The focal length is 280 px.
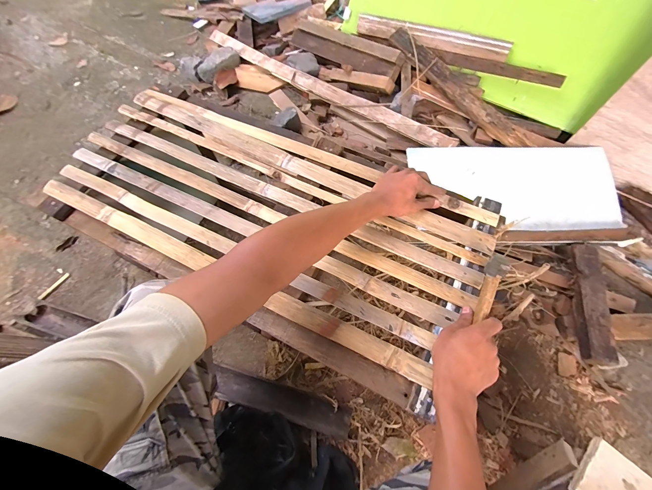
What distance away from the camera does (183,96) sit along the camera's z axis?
0.70 meters

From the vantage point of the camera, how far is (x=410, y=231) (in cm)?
50.8

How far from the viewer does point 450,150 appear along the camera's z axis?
892 mm

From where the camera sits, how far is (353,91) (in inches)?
42.76

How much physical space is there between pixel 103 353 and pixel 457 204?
1.795 feet

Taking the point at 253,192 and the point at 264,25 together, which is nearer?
the point at 253,192

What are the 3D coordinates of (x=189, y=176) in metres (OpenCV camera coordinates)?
(-0.279, -0.139, 0.565)

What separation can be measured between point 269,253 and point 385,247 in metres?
0.26

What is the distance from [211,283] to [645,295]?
114.7 cm

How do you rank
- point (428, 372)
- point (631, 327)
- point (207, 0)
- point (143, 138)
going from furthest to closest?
point (207, 0), point (631, 327), point (143, 138), point (428, 372)

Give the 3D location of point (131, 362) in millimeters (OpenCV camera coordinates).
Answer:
(-145, 87, 207)

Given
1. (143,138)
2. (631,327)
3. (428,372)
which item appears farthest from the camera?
(631,327)

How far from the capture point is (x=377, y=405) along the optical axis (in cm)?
72.8

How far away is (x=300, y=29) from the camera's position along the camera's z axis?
1.22 metres

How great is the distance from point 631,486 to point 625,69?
1045 millimetres

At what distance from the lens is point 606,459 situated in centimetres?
45.3

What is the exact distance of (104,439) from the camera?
201 millimetres

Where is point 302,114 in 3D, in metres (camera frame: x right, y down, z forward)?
(-0.095, -0.528, 1.123)

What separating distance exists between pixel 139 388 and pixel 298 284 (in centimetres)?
27.7

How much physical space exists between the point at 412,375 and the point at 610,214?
2.796 feet

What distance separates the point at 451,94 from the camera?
950mm

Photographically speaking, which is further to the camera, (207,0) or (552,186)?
(207,0)

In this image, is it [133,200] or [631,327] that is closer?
[133,200]
